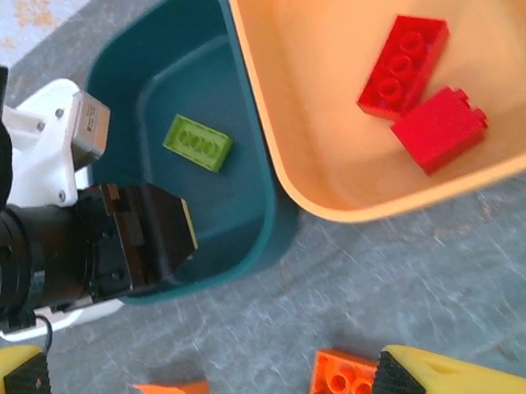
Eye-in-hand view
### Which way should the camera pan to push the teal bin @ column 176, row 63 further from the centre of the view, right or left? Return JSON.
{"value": "right"}

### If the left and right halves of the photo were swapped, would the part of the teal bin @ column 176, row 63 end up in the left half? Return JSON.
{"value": "no"}

